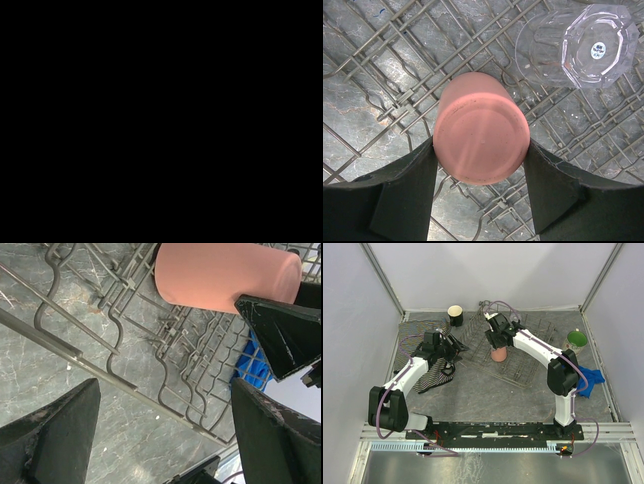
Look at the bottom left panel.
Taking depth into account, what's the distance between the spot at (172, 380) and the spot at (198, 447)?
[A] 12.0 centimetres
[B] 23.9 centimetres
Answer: B
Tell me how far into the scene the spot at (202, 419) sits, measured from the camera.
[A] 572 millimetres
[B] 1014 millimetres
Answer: A
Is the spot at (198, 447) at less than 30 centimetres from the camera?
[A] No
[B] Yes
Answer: A
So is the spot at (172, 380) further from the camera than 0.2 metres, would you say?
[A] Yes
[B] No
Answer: A
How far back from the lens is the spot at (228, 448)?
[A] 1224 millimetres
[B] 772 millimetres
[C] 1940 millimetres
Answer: B
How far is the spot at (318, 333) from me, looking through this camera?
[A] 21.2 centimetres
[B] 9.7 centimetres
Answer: A
